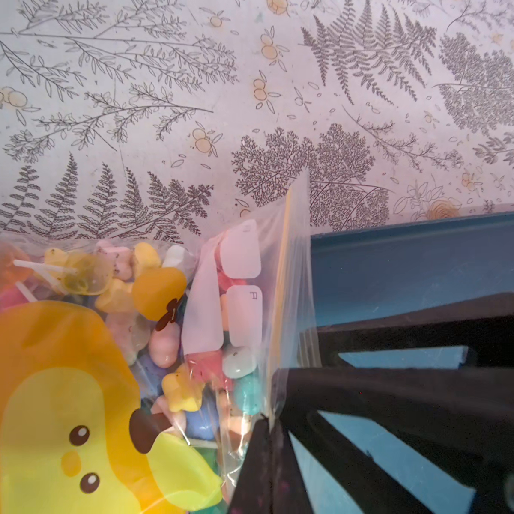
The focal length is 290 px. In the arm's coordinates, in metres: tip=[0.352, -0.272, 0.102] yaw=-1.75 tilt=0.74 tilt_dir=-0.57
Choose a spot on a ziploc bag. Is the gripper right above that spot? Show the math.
Ziploc bag: at (73, 445)
Spot straight below the gripper: (226, 383)
Offset right in the image ≈ -0.068 m
Offset up in the image ≈ -0.011 m
Image right, in the arm's axes = (cos(yaw), sin(yaw)) = (cos(-1.75), sin(-1.75)) = (-0.178, -0.984)
Image up, in the arm's axes = (-sin(yaw), cos(yaw)) = (0.984, -0.178)
Move = offset right × image right + offset up × image up = -0.068 × (-0.178, -0.984) + (-0.011) × (0.984, -0.178) = (0.001, 0.069) m
Goal = tip + move = (0.352, -0.272) + (0.001, 0.069) = (0.353, -0.203) m
Distance to move = √(0.001² + 0.069²) = 0.069 m
Lined up (within 0.02 m)? 0.069 ≥ 0.02, so no
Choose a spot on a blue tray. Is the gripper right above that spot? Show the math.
Blue tray: at (398, 268)
Spot straight below the gripper: (226, 383)
Offset right in the image ≈ 0.132 m
Offset up in the image ≈ 0.073 m
Image right, in the arm's axes = (cos(yaw), sin(yaw)) = (cos(-1.75), sin(-1.75)) = (-0.178, -0.984)
Image up, in the arm's axes = (-sin(yaw), cos(yaw)) = (0.984, -0.178)
Move = offset right × image right + offset up × image up = 0.132 × (-0.178, -0.984) + 0.073 × (0.984, -0.178) = (0.048, -0.143) m
Goal = tip + move = (0.352, -0.272) + (0.048, -0.143) = (0.400, -0.415) m
Distance to move = √(0.048² + (-0.143)²) = 0.151 m
Lined up (within 0.02 m)? 0.151 ≥ 0.02, so no
